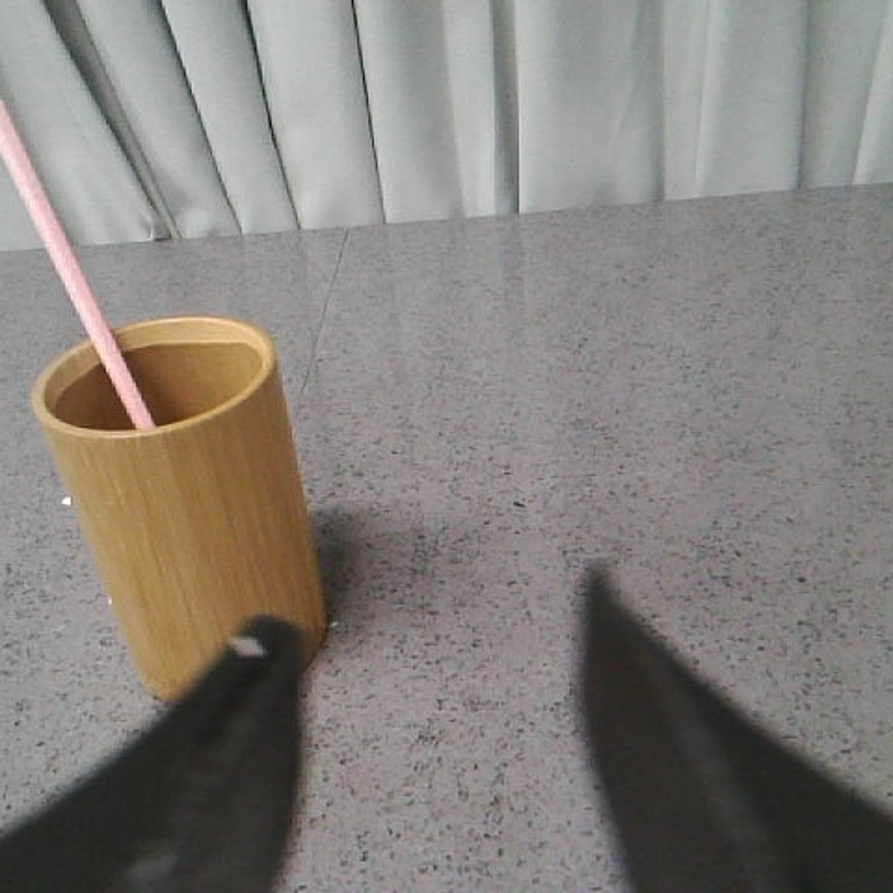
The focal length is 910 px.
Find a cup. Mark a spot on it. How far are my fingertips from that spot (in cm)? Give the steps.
Where the fingertips would meet: at (442, 676), depth: about 11.7 cm
Cup: at (190, 506), depth: about 29.9 cm
Forward = object depth - fingertip depth = 29.9 - 11.7 = 18.2 cm
Right of the fingertips: about -7.7 cm
Down from the fingertips: about -0.5 cm
Straight-line distance = sqrt(forward^2 + right^2 + down^2) = sqrt(18.2^2 + (-7.7)^2 + (-0.5)^2) = 19.8 cm
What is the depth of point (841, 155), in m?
0.706
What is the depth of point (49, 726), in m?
0.357
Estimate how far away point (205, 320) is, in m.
0.342
